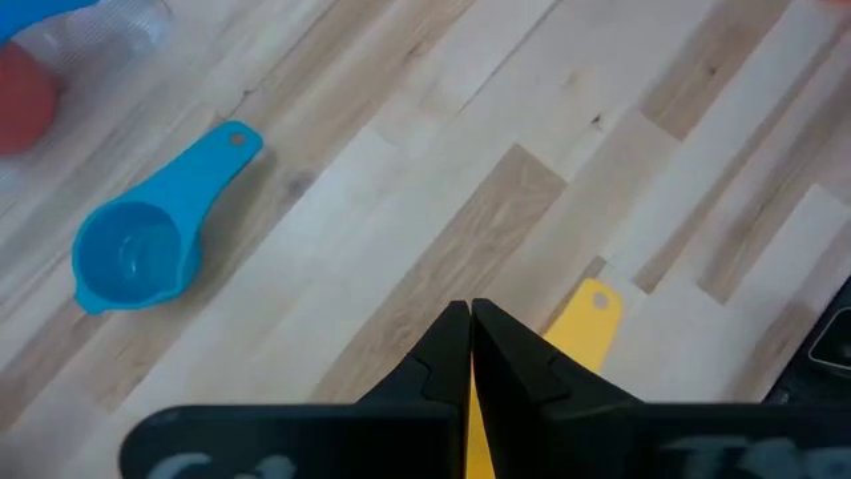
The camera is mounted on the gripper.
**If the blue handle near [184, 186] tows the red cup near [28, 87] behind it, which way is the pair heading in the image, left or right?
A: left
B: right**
B

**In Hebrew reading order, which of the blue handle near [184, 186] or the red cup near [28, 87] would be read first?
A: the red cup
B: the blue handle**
B

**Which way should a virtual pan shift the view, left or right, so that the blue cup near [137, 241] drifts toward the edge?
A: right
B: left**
A

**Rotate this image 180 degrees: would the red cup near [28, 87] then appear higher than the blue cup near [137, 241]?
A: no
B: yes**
A

